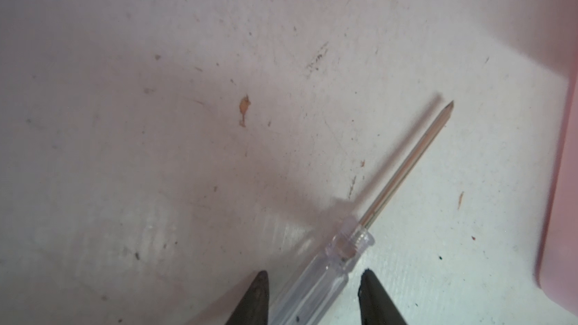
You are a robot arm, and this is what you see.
Operator: I want to know the distance between the gripper fingertips and the loose screwdriver located at (341, 249). In millimetres, please. Format: JSON
Robot: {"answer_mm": 21}
